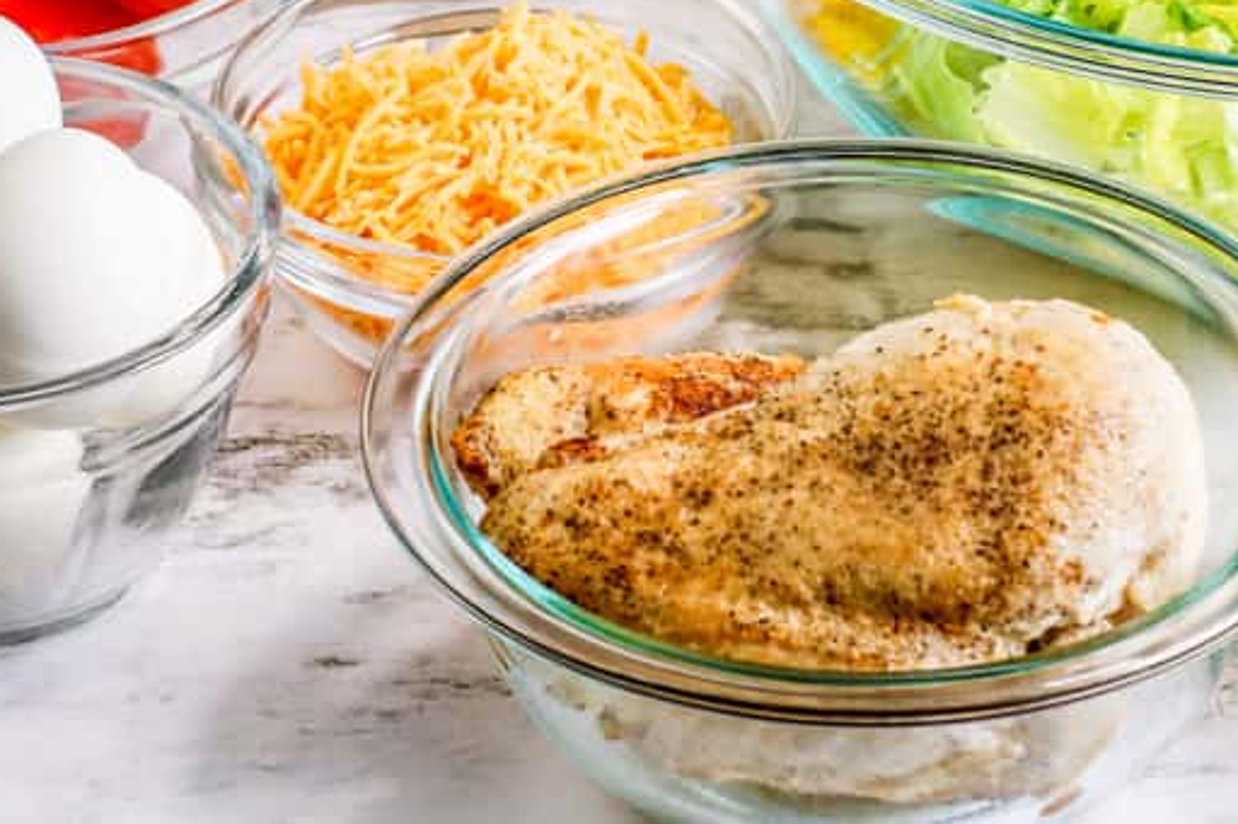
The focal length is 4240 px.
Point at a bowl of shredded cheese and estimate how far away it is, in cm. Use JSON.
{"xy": [487, 114], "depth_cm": 90.6}
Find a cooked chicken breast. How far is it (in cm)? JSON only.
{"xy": [893, 501], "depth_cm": 76.3}
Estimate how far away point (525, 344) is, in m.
0.82
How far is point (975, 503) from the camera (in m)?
0.76
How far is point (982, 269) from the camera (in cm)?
84.4
